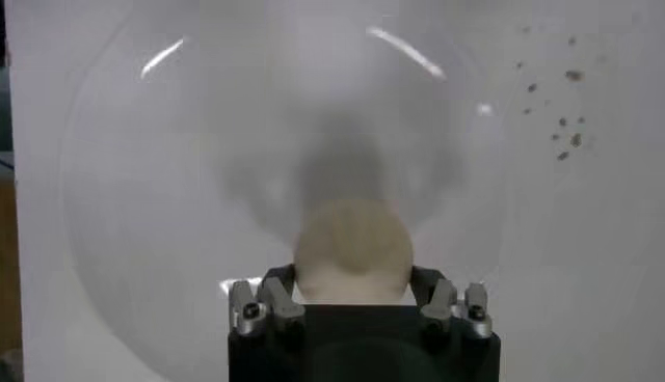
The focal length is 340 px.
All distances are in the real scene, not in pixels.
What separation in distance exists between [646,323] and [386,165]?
266 millimetres

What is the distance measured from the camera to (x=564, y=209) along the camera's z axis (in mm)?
284

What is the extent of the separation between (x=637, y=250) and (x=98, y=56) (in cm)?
44.4

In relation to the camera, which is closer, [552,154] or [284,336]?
[284,336]

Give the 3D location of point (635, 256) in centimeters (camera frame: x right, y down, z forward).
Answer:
(25.8, 5.5, 29.1)

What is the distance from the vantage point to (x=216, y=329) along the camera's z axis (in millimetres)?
250

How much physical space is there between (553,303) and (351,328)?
223mm

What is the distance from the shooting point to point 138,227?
0.793ft

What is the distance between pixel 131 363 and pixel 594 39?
449mm

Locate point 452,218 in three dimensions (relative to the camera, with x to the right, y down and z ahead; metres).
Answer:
(0.092, 0.021, 0.269)

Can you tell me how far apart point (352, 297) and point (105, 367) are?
0.190 m

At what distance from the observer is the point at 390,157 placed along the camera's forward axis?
26.4cm

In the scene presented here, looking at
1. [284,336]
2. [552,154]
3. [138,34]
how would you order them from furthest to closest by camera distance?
[552,154] > [138,34] > [284,336]

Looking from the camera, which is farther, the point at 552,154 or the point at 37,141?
the point at 552,154

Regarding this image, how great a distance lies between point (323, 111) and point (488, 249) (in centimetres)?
16.8

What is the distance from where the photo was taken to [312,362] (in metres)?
0.125

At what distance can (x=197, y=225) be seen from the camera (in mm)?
249

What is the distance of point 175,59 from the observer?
238mm

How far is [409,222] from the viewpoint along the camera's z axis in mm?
267

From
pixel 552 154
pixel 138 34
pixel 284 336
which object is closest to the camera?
pixel 284 336

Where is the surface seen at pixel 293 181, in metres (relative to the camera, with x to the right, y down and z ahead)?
(-0.032, -0.009, 0.257)

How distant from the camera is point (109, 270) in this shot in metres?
0.237

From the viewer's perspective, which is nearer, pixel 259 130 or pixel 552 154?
pixel 259 130
